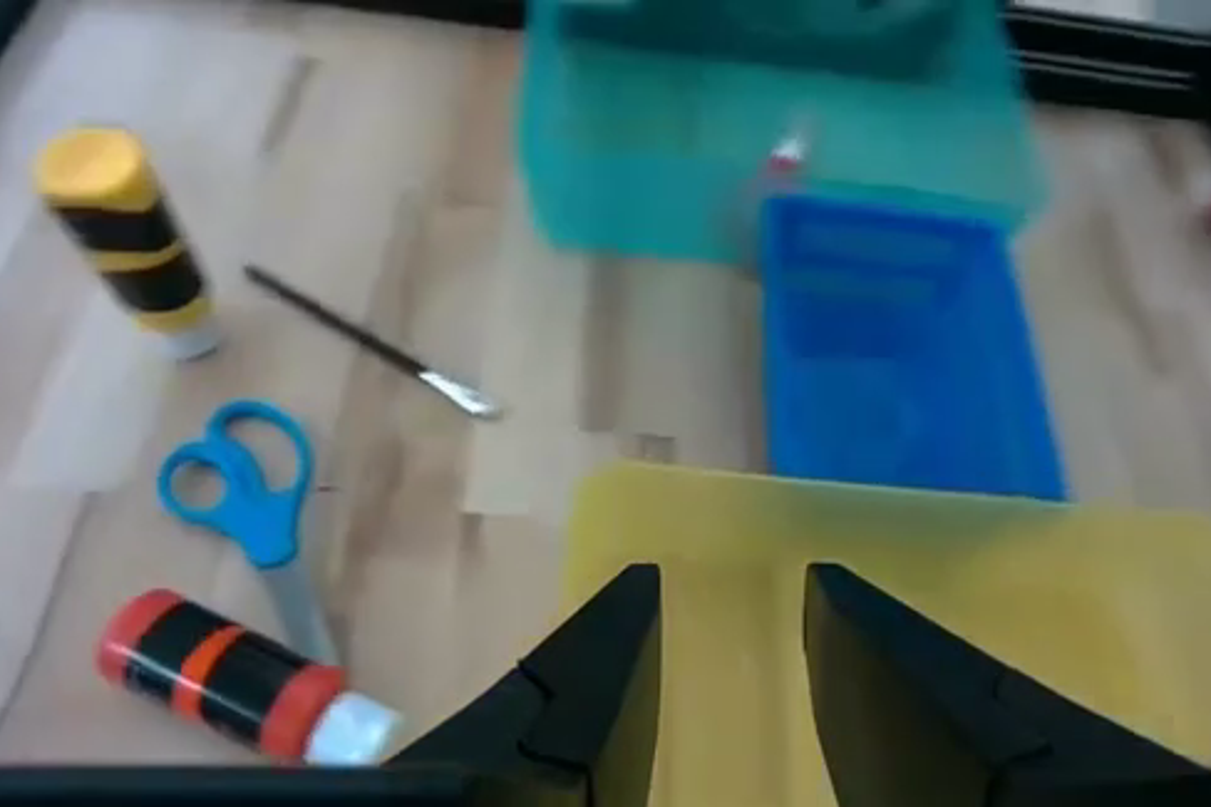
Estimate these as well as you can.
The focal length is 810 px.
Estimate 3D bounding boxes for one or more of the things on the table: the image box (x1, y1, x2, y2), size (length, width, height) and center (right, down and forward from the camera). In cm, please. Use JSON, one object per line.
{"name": "yellow black striped bottle", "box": [35, 127, 218, 360], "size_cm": [3.4, 3.1, 9.8], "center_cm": [-17.6, -5.4, 32.9]}

